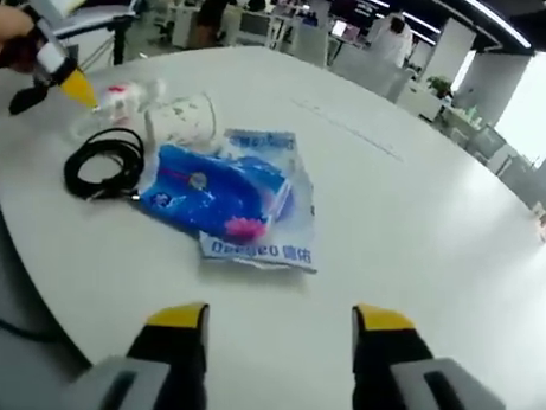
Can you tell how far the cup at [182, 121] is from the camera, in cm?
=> 27.5
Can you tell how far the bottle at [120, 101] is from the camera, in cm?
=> 28.8
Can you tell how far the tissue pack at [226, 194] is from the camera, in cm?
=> 24.3
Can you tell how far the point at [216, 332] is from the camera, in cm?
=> 16.7
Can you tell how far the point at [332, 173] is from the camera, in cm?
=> 36.6
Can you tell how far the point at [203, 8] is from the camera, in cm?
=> 268.2
